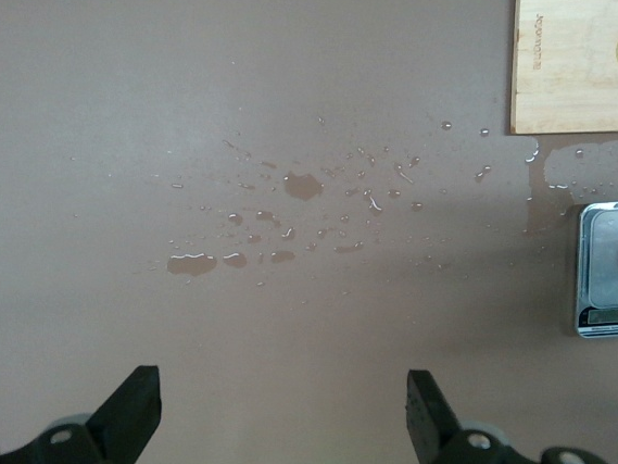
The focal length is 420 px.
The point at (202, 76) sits 57.6 cm from the camera.
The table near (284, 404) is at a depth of 66.2 cm.
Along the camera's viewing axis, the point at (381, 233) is 61.7 cm out.
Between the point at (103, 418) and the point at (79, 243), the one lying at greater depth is the point at (79, 243).
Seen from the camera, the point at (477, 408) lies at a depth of 66.7 cm.
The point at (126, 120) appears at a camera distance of 58.4 cm.
